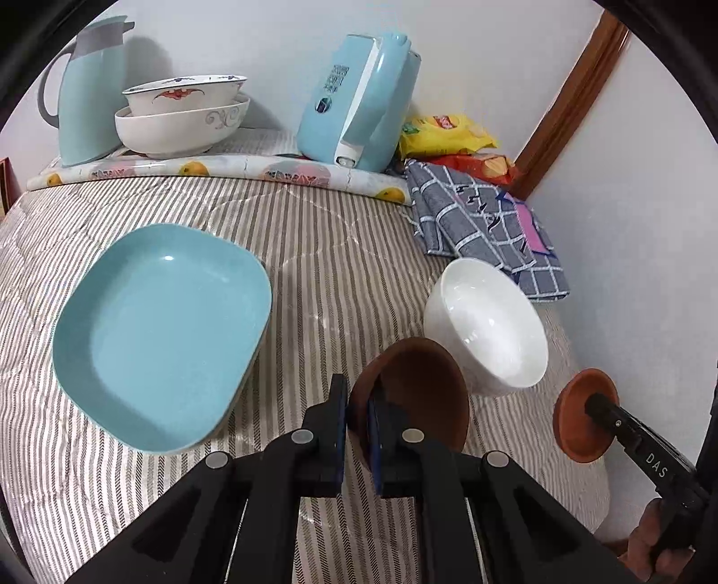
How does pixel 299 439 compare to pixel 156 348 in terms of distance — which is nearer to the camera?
pixel 299 439

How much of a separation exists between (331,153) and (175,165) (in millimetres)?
197

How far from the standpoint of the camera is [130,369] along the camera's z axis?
13.3 cm

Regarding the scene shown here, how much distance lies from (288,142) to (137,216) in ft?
0.874

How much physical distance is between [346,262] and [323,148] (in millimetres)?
179

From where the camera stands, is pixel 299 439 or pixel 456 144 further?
pixel 456 144

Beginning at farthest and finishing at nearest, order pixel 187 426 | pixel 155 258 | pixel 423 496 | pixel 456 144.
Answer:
1. pixel 456 144
2. pixel 155 258
3. pixel 187 426
4. pixel 423 496

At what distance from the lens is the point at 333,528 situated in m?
0.133

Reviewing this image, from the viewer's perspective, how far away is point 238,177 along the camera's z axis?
0.275 m

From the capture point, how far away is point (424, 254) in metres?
0.309

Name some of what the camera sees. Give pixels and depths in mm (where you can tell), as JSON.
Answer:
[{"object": "light blue plate", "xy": [162, 333], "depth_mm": 153}, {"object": "light blue jug", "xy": [85, 90]}, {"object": "orange-brown bowl", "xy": [579, 418], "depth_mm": 146}, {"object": "blue kettle", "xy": [359, 99]}, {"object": "dark brown bowl", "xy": [418, 391], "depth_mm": 138}, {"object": "wall", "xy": [628, 225]}]

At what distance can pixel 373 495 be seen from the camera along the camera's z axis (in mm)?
152

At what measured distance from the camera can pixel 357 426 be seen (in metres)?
0.102

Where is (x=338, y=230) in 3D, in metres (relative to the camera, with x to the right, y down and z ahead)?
(-0.017, -0.087, 0.282)

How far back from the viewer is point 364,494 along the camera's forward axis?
0.151 metres

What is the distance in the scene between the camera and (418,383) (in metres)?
0.138

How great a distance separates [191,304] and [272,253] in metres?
0.093

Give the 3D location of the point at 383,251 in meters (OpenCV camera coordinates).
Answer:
(0.030, -0.064, 0.286)
